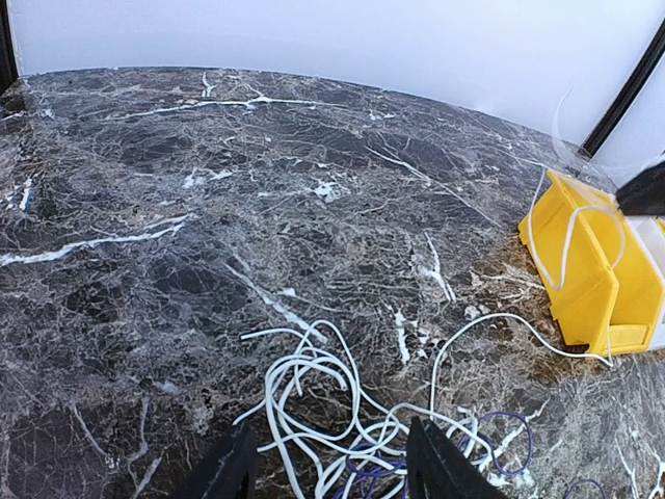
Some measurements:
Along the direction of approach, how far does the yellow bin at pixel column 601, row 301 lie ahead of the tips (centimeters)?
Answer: around 12.7 centimeters
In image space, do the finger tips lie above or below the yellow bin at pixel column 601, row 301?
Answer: below
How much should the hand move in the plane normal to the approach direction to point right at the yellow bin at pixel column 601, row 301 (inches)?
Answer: right: 8.6 inches, then down: 1.6 inches
